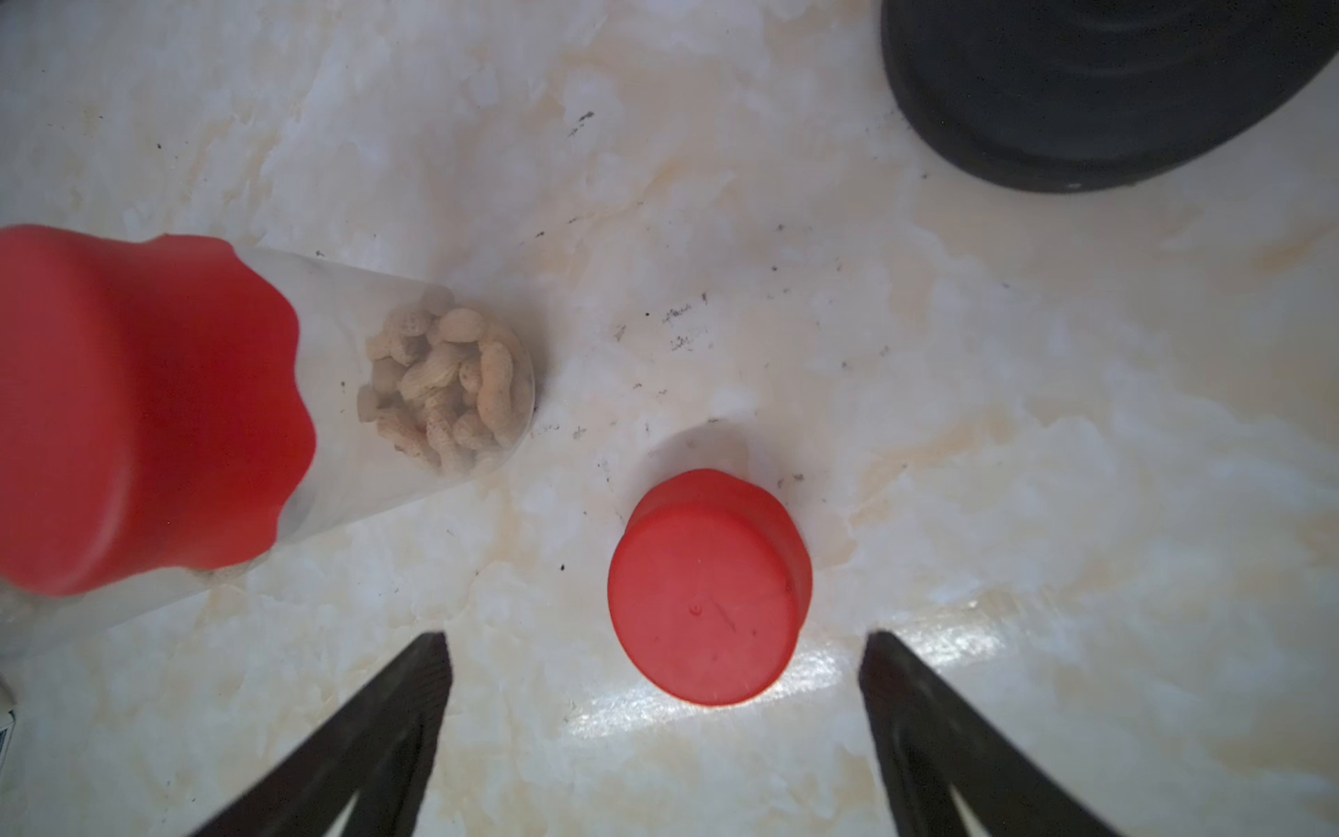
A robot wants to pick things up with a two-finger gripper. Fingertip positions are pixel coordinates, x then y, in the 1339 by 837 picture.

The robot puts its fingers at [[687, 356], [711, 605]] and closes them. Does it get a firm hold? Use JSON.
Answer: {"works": false, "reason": "finger_hits_object"}

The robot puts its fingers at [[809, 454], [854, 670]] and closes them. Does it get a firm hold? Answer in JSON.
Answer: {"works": false, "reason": "slips"}

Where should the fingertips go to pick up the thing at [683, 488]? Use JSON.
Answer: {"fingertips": [[612, 508], [833, 630]]}

